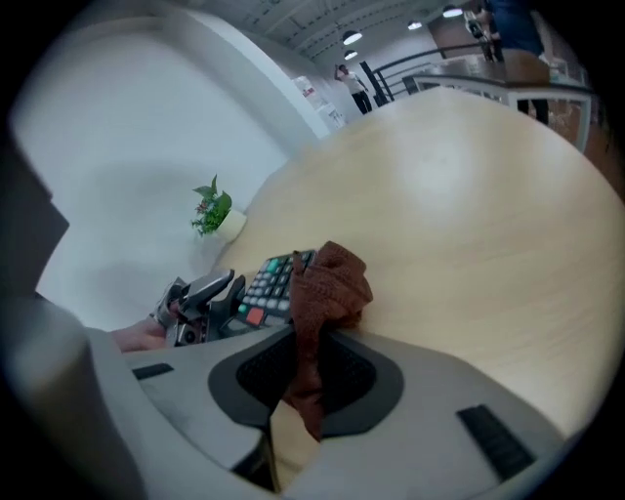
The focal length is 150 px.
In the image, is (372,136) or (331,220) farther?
(372,136)

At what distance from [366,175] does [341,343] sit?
0.864 feet

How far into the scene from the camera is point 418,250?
12.7 centimetres

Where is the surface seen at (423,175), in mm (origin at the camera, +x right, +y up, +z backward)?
(156, 102, -165)

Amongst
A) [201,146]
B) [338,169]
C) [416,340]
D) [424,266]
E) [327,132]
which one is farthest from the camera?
[327,132]

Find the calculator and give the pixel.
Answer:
[266, 288]

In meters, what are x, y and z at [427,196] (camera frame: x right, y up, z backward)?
(0.140, 0.062, -0.147)

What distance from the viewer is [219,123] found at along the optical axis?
62.0cm

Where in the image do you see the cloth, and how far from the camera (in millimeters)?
(330, 282), 97 millimeters

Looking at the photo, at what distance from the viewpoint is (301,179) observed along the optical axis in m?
0.434

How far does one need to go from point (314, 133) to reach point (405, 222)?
1255 millimetres

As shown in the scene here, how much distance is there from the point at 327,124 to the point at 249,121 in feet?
3.274

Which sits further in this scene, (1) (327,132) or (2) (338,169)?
(1) (327,132)

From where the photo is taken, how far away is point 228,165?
25.64 inches

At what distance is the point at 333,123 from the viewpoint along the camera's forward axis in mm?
1445

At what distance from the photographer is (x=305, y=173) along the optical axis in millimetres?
446

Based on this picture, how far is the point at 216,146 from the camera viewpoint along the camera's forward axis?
1.980ft

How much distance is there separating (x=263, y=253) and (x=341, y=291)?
253 mm

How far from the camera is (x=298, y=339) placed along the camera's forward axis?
0.091m
